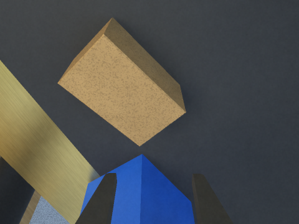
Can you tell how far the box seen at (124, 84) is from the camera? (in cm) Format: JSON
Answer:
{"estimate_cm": 14.7}
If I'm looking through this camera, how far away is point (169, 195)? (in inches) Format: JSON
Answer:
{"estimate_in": 9.2}
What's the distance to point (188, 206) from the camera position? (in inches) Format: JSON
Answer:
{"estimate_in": 10.3}
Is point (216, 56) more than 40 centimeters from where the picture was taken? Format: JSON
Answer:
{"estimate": false}
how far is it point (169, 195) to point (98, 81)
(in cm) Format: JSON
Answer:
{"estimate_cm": 14.1}
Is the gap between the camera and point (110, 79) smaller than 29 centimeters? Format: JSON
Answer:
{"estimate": true}
